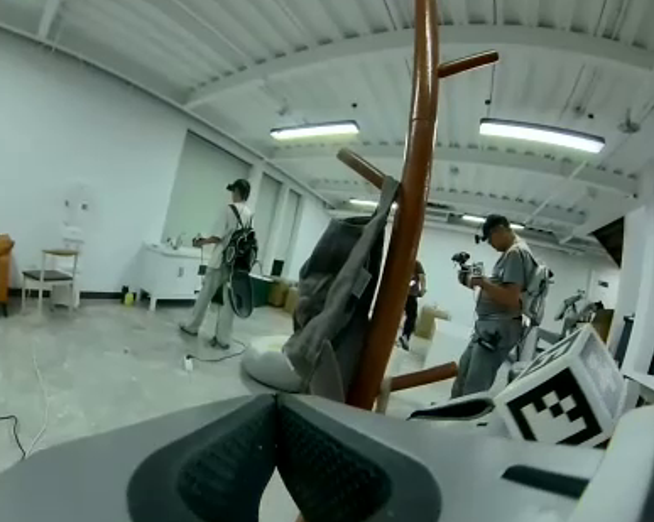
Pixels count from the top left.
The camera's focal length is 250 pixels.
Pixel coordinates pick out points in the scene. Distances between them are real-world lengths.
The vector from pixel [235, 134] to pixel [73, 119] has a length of 2.85 meters.
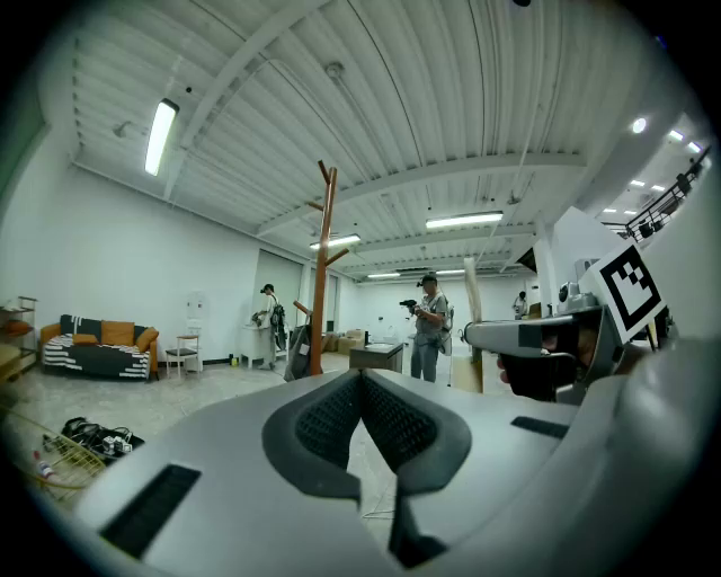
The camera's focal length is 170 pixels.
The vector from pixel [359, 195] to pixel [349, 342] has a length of 4.46 meters.
